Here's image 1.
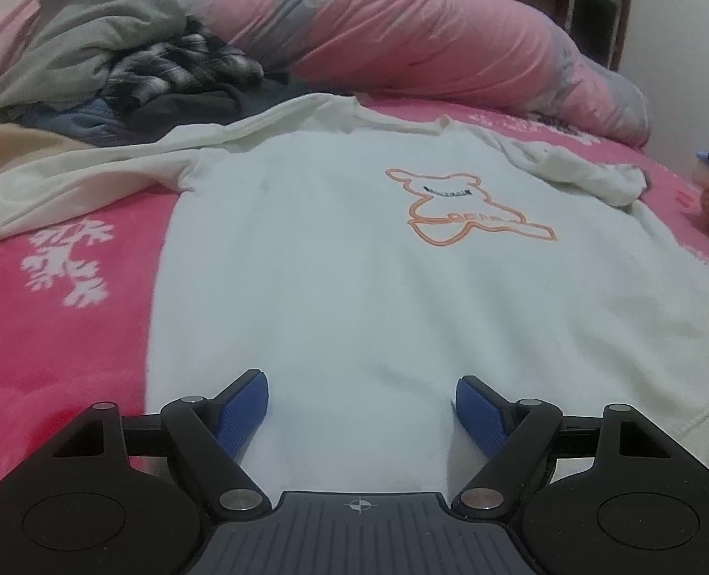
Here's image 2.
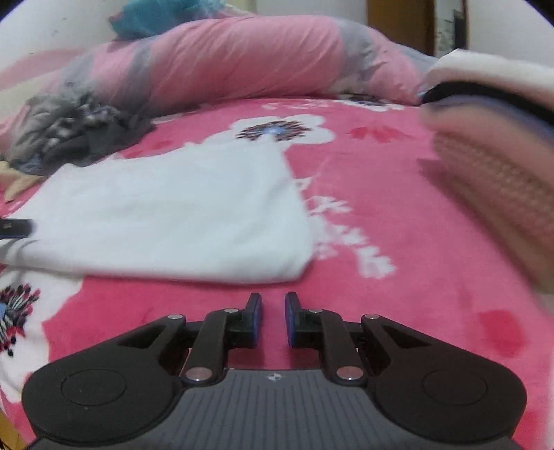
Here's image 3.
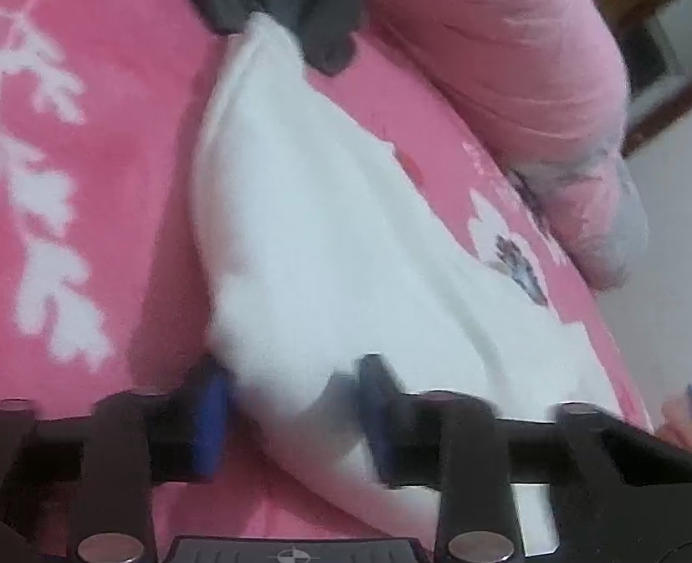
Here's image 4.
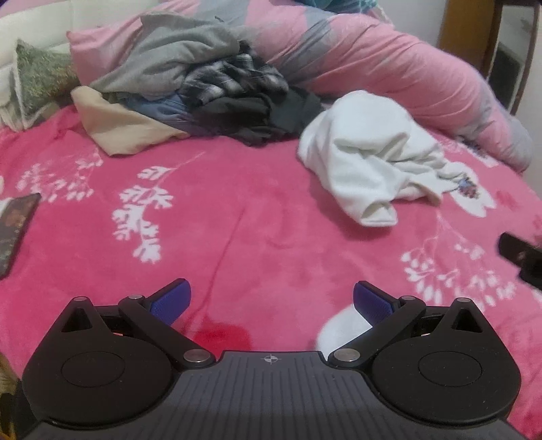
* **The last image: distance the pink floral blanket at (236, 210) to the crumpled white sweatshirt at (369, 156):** 18 cm
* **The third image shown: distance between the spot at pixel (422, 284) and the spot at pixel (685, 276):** 188 cm
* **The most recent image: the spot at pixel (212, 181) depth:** 33 cm
